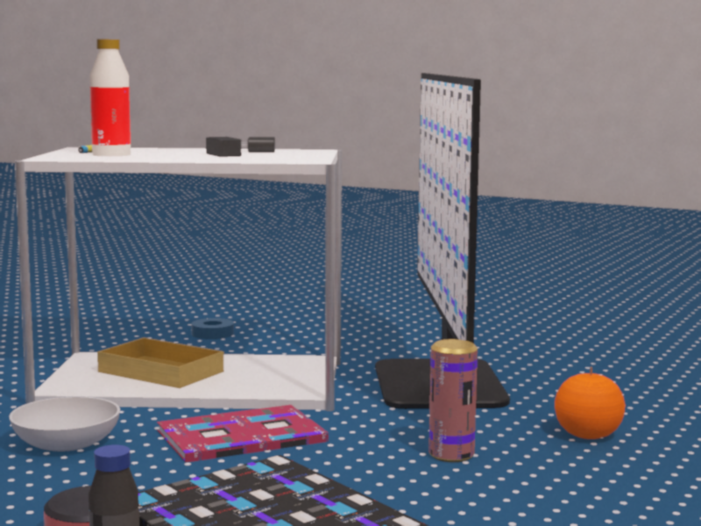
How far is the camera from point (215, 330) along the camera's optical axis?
183.7 cm

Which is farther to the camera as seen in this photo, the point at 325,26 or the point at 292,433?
the point at 325,26

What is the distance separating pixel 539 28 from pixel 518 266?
54.55 inches

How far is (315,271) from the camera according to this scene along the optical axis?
2432 mm

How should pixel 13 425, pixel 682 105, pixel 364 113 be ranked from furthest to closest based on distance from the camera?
pixel 364 113
pixel 682 105
pixel 13 425

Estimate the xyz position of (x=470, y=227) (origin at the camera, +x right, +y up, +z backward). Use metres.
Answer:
(0.138, 0.041, -1.281)

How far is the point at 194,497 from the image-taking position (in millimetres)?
1034

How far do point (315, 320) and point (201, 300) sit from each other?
275 millimetres

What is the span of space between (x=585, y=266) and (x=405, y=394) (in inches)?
44.09

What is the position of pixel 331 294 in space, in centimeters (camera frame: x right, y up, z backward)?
(-2.4, -4.0, -144.0)

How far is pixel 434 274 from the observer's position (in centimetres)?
160.5

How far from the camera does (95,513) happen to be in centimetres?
94.9

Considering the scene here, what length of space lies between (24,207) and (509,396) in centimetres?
68.5

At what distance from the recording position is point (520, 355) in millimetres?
1751

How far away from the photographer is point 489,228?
3068mm

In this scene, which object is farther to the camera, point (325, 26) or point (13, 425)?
point (325, 26)

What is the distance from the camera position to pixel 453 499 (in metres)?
1.177
